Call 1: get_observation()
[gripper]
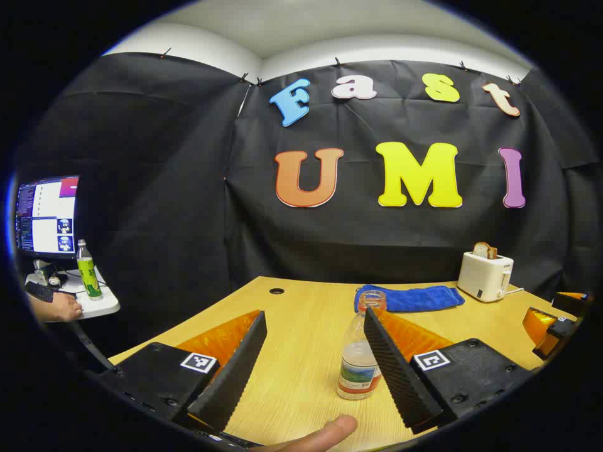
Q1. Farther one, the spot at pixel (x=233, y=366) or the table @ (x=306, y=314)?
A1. the table @ (x=306, y=314)

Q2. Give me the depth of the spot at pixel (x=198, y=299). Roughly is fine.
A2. about 71 cm

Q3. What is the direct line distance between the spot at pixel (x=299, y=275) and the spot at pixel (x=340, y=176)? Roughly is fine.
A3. about 47 cm

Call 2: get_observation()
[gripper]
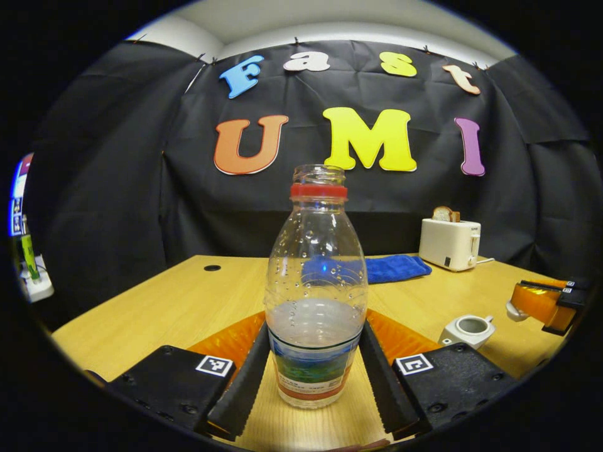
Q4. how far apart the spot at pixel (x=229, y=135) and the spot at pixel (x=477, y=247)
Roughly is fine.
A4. about 96 cm

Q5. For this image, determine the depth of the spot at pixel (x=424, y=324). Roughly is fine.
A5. about 23 cm

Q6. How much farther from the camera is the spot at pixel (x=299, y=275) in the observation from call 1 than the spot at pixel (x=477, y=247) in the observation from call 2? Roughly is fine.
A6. 36 cm

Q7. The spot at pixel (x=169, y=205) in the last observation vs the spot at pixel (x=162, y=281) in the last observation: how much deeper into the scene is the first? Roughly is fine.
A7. about 28 cm

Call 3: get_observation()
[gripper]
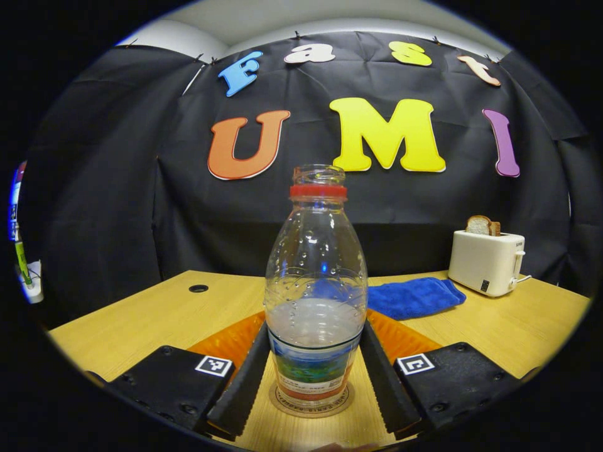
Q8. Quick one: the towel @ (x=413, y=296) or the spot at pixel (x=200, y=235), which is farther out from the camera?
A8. the spot at pixel (x=200, y=235)

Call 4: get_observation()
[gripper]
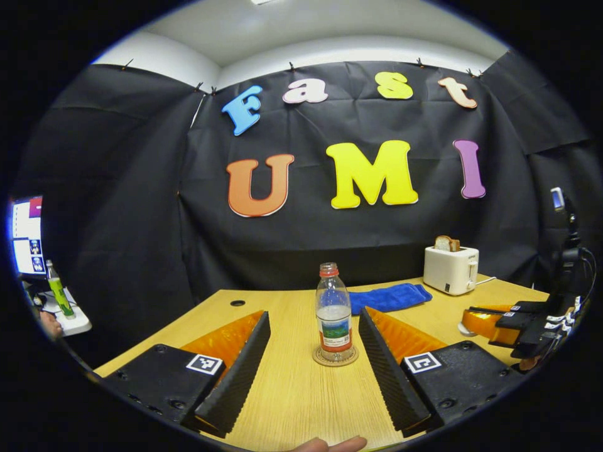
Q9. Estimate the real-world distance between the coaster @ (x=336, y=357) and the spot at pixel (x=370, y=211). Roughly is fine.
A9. about 55 cm

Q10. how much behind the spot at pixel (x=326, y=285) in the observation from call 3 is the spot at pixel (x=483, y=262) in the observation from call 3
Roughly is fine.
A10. about 21 cm

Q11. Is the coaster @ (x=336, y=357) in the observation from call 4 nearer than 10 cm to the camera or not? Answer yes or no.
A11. no

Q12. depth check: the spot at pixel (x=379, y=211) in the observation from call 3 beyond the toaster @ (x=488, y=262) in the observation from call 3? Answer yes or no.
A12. yes

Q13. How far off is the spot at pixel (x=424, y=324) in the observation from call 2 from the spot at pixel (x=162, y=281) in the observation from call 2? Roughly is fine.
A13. about 55 cm

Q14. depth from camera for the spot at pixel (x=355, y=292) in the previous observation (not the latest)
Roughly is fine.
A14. about 10 cm

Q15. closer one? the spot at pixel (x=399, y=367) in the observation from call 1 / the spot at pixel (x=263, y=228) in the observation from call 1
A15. the spot at pixel (x=399, y=367) in the observation from call 1

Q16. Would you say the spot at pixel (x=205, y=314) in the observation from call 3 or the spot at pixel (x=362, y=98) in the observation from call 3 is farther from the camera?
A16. the spot at pixel (x=362, y=98) in the observation from call 3

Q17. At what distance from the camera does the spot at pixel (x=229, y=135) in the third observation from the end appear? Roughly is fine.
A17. about 68 cm

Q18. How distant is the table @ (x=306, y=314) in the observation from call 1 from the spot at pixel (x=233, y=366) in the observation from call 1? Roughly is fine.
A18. about 45 cm

